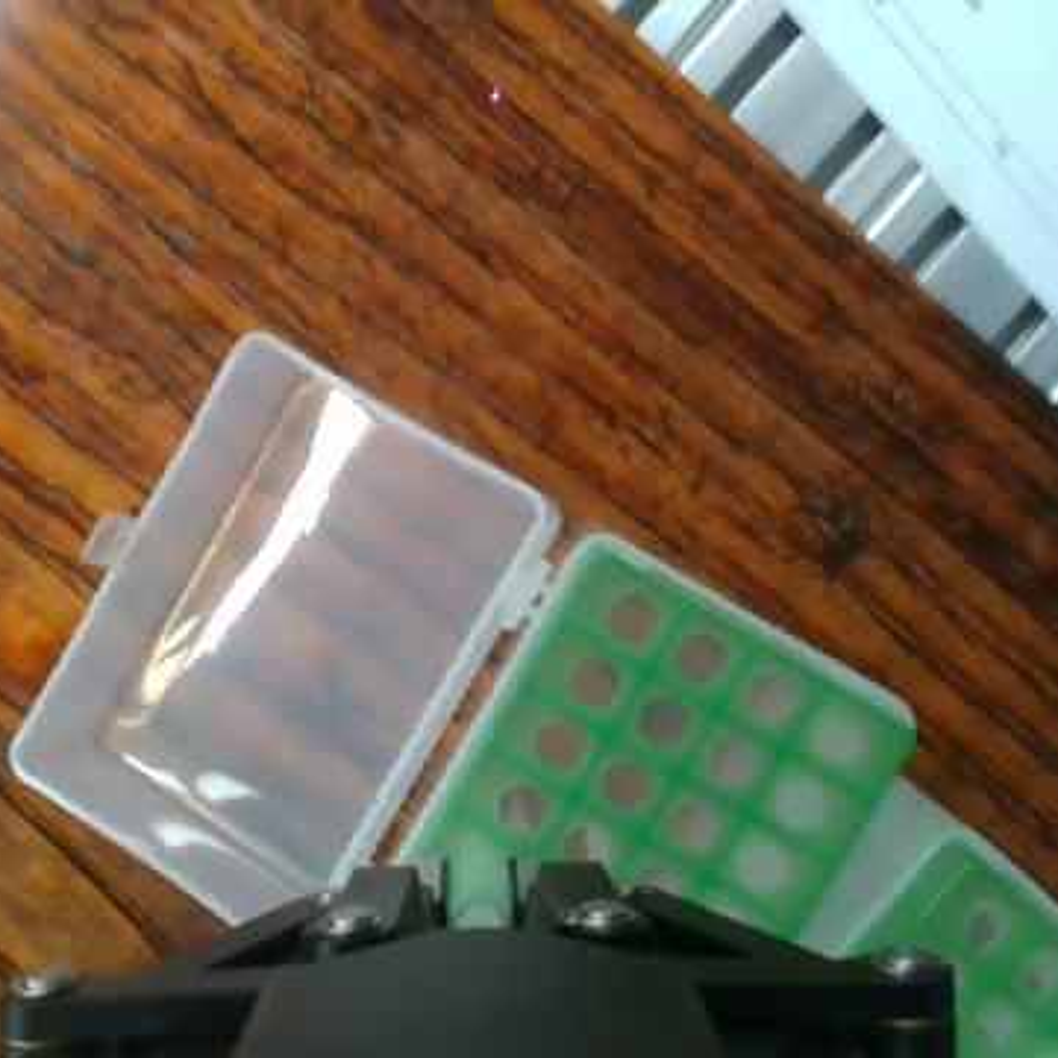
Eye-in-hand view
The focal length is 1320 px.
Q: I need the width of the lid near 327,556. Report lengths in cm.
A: 12.6 cm.
